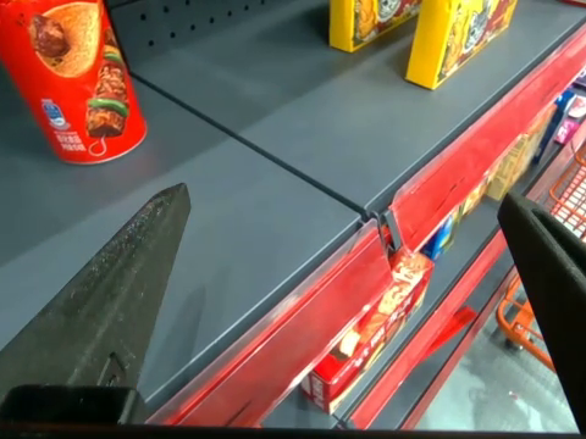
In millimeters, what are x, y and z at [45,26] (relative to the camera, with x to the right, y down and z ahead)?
(-140, -109, 234)

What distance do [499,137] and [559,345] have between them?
0.889ft

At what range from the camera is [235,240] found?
0.786 feet

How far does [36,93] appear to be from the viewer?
258 mm

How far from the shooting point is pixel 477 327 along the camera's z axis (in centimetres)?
105.7

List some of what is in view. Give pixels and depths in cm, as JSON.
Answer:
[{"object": "shelf", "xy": [264, 232], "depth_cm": 24.3}]

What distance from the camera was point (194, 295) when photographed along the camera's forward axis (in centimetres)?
21.6

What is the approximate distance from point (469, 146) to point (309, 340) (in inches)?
7.52

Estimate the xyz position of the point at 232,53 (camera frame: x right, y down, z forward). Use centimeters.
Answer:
(-5.8, -15.9, 39.0)

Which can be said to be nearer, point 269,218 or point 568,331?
point 568,331

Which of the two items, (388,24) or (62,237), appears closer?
(62,237)

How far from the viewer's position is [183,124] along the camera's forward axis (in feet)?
1.04

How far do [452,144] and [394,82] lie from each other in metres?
0.10

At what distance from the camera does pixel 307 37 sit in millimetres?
412

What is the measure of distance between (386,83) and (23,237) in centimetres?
29.4

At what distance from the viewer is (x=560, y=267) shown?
92 mm

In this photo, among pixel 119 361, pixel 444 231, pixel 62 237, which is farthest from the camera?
pixel 444 231

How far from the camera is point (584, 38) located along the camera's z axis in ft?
1.32
